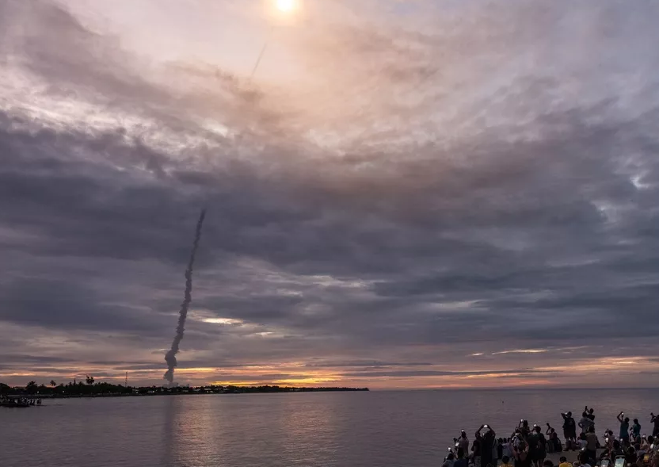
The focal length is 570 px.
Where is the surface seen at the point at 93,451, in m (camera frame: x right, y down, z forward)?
(-26.85, 25.58, 67.39)

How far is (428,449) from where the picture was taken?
195ft

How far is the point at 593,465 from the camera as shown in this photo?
19131mm

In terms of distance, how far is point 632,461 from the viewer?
629 inches

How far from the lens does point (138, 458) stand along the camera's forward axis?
59346 millimetres

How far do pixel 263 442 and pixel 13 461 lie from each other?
2780 centimetres

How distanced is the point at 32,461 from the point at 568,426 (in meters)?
51.7

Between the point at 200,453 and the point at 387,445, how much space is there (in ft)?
68.3

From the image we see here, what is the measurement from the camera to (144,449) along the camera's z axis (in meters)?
68.5

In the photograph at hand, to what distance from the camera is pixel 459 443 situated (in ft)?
103

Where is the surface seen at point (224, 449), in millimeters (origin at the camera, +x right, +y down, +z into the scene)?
(-12000, 25577, 66716)

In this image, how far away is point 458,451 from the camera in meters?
30.9

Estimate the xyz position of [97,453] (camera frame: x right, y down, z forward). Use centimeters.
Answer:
(-2581, 2511, 6562)

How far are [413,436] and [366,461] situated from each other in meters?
28.7

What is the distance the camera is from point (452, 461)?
98.8 ft

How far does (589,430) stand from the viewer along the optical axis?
107ft
